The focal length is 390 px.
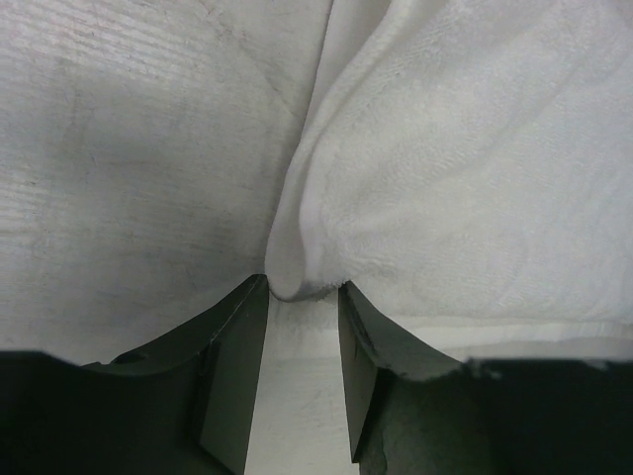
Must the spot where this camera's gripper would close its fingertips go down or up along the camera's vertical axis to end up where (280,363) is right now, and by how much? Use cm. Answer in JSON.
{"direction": "down", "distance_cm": 3.9}

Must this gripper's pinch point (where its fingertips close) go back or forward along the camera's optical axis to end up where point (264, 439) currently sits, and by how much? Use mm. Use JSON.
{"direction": "forward", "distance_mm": 42}

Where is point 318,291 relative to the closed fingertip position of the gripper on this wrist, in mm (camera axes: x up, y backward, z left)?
(0, 11, -7)

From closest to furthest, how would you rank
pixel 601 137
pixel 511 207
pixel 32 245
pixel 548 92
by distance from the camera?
pixel 32 245 → pixel 548 92 → pixel 511 207 → pixel 601 137

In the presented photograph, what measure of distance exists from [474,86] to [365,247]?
77 mm

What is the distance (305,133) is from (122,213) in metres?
0.068

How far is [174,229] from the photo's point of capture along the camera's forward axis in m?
0.138

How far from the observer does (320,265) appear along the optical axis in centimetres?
13.3

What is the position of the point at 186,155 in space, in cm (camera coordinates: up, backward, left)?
(2.9, -13.2, 4.4)

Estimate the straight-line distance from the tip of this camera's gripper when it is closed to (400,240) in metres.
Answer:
0.043

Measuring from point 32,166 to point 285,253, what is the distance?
0.081 meters

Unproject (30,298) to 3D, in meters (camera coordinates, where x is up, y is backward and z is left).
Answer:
(-0.018, -0.123, 0.091)

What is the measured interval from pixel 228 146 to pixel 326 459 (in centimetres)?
18.0

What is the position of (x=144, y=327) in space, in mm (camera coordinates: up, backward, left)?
(-32, -144, 63)

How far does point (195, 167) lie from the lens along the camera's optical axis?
0.442 feet

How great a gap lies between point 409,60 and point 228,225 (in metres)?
0.087

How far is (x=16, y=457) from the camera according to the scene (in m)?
0.032

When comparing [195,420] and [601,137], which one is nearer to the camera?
[195,420]

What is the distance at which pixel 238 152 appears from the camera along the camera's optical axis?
140 mm

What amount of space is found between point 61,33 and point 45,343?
97 millimetres

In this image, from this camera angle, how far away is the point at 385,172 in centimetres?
14.7

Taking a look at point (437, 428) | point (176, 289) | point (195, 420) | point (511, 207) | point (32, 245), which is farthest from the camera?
point (511, 207)

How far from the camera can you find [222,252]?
0.489ft

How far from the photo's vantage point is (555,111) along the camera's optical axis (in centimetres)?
18.6

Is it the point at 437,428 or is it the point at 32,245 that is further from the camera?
the point at 32,245

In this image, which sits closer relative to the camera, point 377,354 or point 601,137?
point 377,354

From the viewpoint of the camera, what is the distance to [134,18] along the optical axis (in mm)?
113
